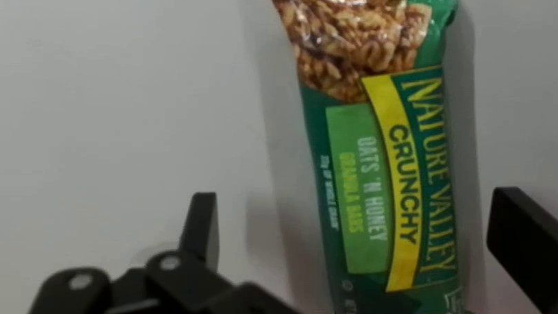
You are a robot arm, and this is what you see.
Checking: how far is the flat green oblong bar at 382,172 from my camera right now (centimetres)? Number only.
Answer:
14.8
Checking: how far is point 13,48 from my camera right now (centimetres)? Number only.
Answer:
15.9
Checking: how far is point 461,93 from my camera right now (centimetres)? Number only.
Answer:
16.3
Checking: how far is point 234,23 from my camera right now (centimetres)? Number only.
Answer:
15.7
Checking: how far is point 197,217 from my camera right now (centimetres)? Number only.
Answer:
13.8
Checking: how far is point 92,138 from my camera right now (centimetres)? Number only.
Answer:
16.8
